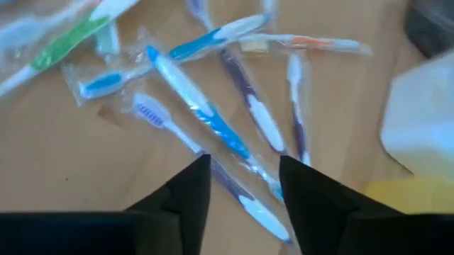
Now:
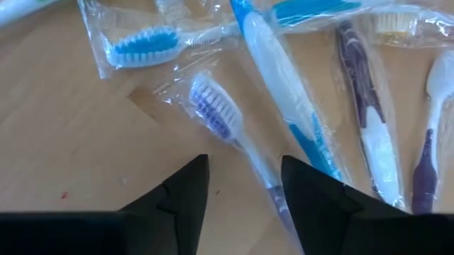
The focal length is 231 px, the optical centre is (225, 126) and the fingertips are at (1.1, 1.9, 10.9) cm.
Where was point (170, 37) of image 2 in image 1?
[116, 76]
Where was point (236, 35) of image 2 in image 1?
[153, 68]
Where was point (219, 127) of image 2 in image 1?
[155, 120]
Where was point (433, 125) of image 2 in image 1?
[294, 99]
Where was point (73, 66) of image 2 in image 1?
[61, 102]
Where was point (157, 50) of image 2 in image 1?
[109, 84]
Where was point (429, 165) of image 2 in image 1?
[297, 122]
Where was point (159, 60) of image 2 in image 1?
[112, 90]
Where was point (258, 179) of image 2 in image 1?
[186, 148]
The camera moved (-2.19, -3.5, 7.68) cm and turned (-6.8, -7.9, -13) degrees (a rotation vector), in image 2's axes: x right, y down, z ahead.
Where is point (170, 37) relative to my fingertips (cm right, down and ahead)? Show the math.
In image 1: (116, 76)
Lens distortion: small
With the camera's turn undone = (116, 76) rotated by (6.8, 7.9, 13) degrees = (166, 30)
Shift in y = 30 - 37 = -7 px, too small to triangulate
Depth by eye ≈ 9.3 cm
Right of the camera = (x - centre x) · depth / focal length = (170 - 225) · 9.3 / 231 = -2.2 cm
Down from the camera = (y - centre y) · depth / focal length = (37 - 126) · 9.3 / 231 = -3.6 cm
Offset = (right, down, depth) - fingertips = (-2.2, -3.6, 9.3) - (1.1, 1.9, 10.9) = (-3.3, -5.5, -1.6) cm
Between the fingers? no
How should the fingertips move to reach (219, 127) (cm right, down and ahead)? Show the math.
In image 1: (155, 120)
Lens distortion: small
With the camera's turn undone = (155, 120) rotated by (6.8, 7.9, 13) degrees = (194, 81)
Shift in y = 81 - 127 = -46 px
Pixels from centre = 81 - 126 = -45 px
Depth = (focal length · move down - pixels from centre · move ahead) / shift = (231 · (-3.5) - (-45) · 7.68) / (-46) = (-808.5 - (-345.6)) / (-46) = -462.9 / (-46) = 10.1 cm
Right of the camera = (x - centre x) · depth / focal length = (219 - 225) · 10.1 / 231 = -0.3 cm
Down from the camera = (y - centre y) · depth / focal length = (127 - 126) · 10.1 / 231 = 0.0 cm
Offset = (right, down, depth) - fingertips = (-0.3, 0.0, 10.1) - (1.1, 1.9, 10.9) = (-1.4, -1.9, -0.8) cm
Between the fingers? no
